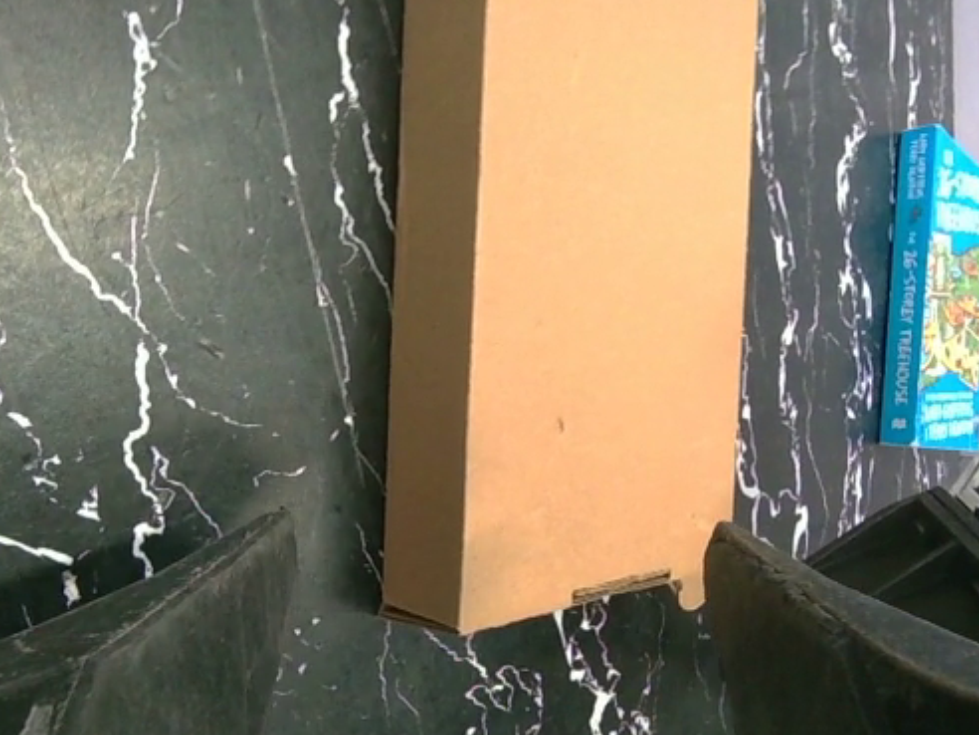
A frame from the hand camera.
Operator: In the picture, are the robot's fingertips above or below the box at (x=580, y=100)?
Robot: below
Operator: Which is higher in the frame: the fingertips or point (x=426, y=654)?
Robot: the fingertips
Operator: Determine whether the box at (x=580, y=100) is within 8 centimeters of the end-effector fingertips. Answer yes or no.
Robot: no
